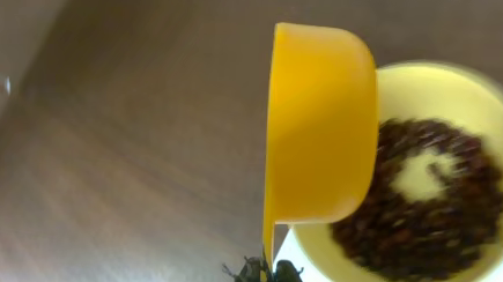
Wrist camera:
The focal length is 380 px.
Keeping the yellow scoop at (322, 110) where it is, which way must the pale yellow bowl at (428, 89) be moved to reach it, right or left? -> Left
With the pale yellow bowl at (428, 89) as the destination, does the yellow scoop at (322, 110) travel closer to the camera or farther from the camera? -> Farther
